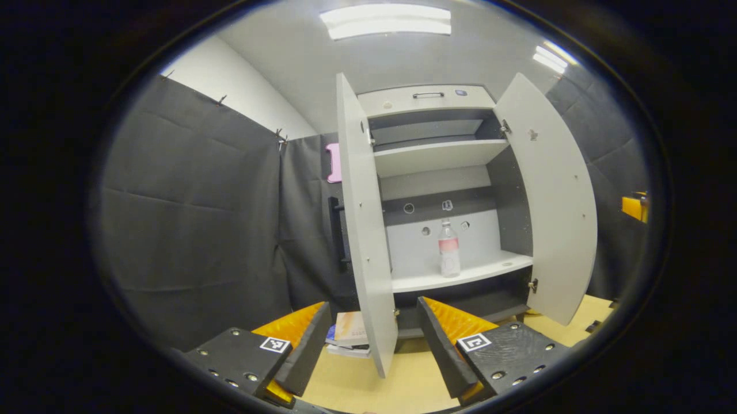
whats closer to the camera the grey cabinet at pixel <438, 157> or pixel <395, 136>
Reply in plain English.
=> Closer: the grey cabinet at pixel <438, 157>
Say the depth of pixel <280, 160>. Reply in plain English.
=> I'd estimate 137.9 cm.
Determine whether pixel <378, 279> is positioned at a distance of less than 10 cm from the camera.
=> No
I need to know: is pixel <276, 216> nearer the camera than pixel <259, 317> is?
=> No
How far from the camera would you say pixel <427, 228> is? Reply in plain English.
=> I'd say 81.0 cm.
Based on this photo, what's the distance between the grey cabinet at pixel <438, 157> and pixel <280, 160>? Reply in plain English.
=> Roughly 126.7 cm in a straight line.
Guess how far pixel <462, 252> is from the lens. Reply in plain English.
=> It's 76.2 cm away.
